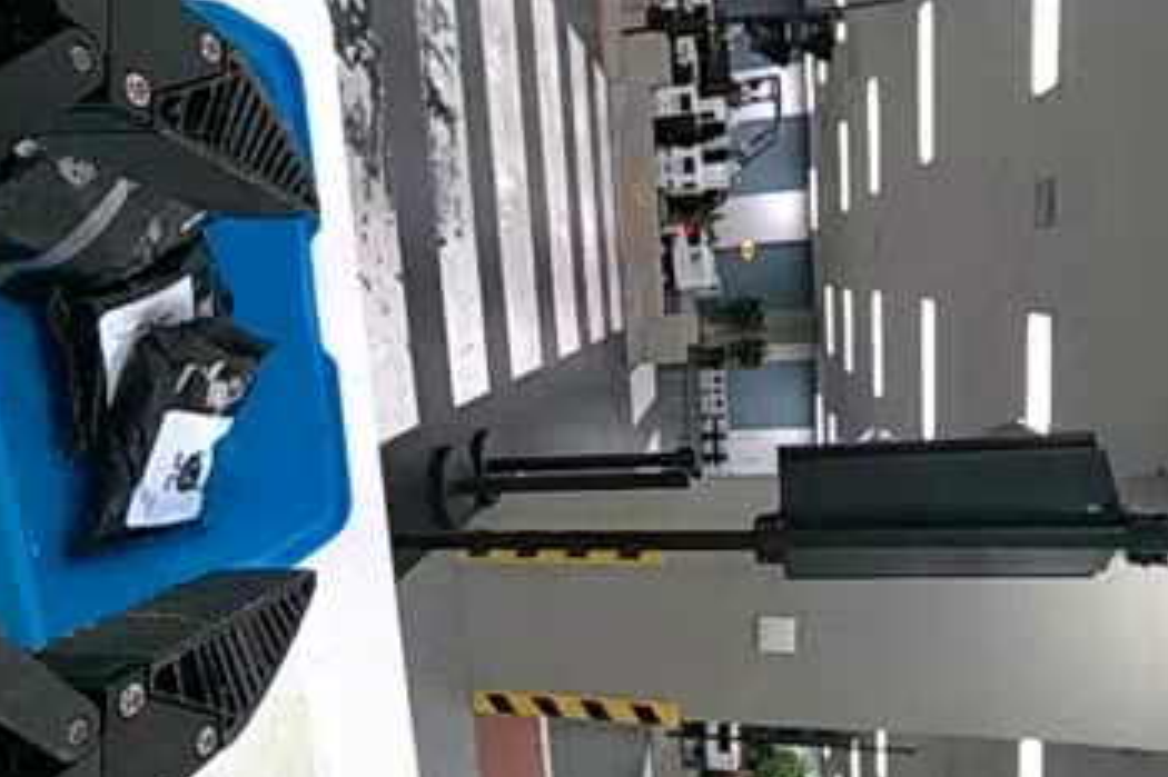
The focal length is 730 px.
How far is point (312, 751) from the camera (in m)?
0.563
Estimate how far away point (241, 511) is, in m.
0.468
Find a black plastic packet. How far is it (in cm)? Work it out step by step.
Location: (191, 371)
Edges: (121, 540), (214, 319)
Size in pixels = sqrt((214 - 121)^2 + (540 - 319)^2) = 240 px
True size ≈ 12.6 cm
Distance = focal length * true size / size in pixels = 730 * 12.6 / 240 = 38.3 cm
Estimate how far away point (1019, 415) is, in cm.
422.1
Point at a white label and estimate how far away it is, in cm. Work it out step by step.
Location: (168, 501)
Edges: (158, 525), (198, 415)
Size in pixels = sqrt((198 - 158)^2 + (525 - 415)^2) = 117 px
True size ≈ 6.5 cm
Distance = focal length * true size / size in pixels = 730 * 6.5 / 117 = 40.6 cm
